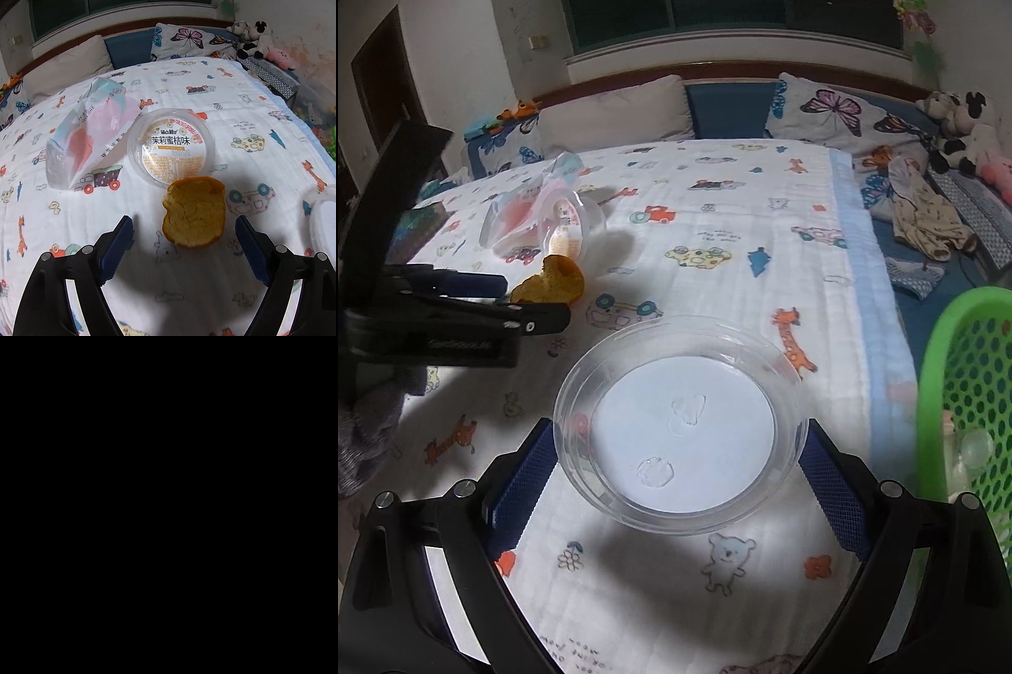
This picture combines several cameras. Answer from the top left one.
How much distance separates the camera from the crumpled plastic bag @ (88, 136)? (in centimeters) Around 14.6 cm.
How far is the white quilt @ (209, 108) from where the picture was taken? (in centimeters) That's 20.9 cm.
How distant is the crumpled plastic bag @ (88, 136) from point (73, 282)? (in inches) Somewhere around 5.5 in.
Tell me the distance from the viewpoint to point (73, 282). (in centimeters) That's 9.5 cm.
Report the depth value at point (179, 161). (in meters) 0.127 m.
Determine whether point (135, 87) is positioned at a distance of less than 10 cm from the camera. Nope
